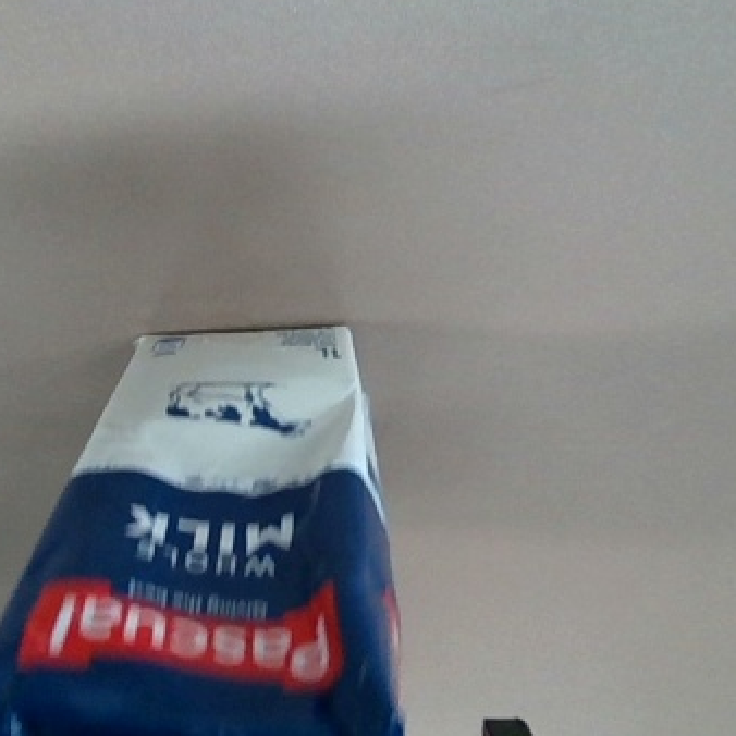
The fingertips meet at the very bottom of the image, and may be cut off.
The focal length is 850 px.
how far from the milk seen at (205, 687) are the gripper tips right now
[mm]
approx 37 mm
